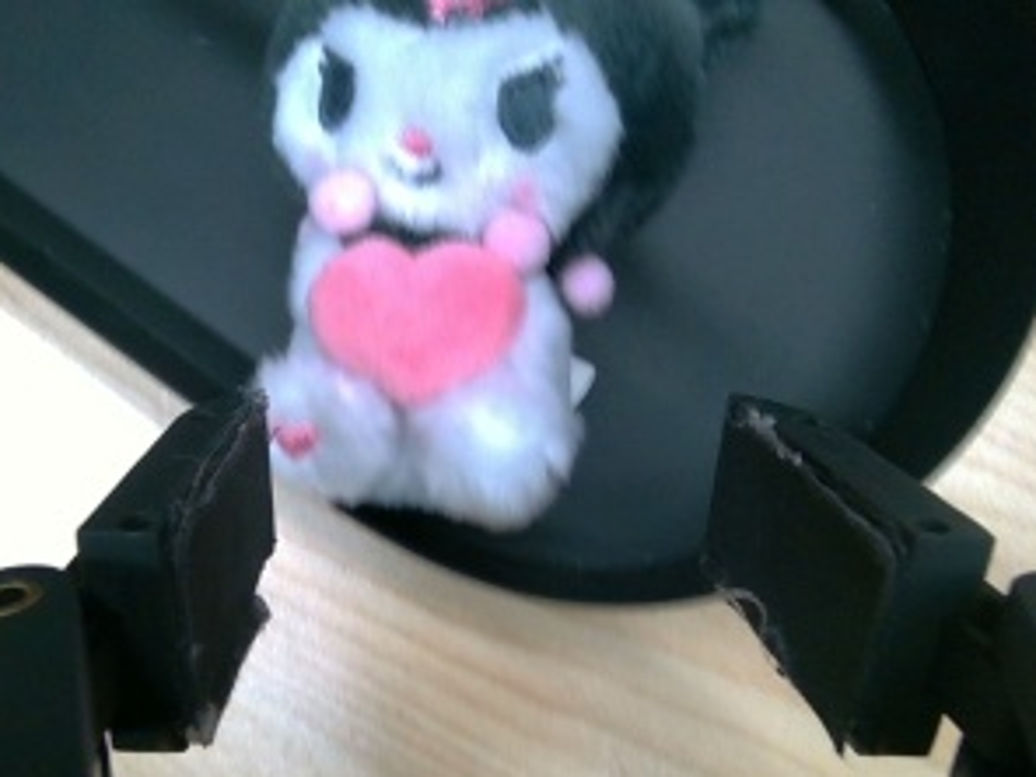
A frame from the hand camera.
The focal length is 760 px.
[request] what is distance between the small plush toy at (484, 127) and the pink heart at (418, 313)
Reply in plain English.
[reply] Roughly 3.0 cm.
[request] Could you tell me the width of the pink heart? Reply in plain English.
[reply] It's about 2.8 cm across.
[request] Give me the depth of the small plush toy. Reply in plain English.
[reply] Close to 11.3 cm.
